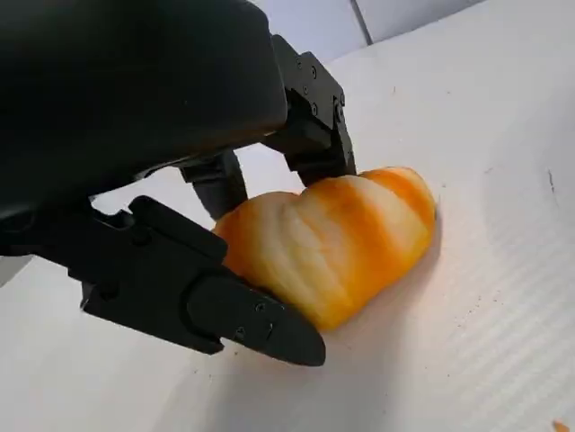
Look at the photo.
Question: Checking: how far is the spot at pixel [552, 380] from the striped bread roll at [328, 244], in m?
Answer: 0.074m

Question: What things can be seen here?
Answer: A black gripper, a striped bread roll, and a white surface with small specks and crumbs.

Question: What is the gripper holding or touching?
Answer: A striped bread roll

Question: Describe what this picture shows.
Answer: A black robotic gripper has its fingers around an orange and cream striped bread roll on a white surface.

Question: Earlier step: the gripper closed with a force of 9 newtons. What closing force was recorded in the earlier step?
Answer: 9 newtons

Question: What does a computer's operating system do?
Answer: It manages the computer's hardware and lets other programs run.

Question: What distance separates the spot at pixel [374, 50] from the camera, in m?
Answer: 0.410m

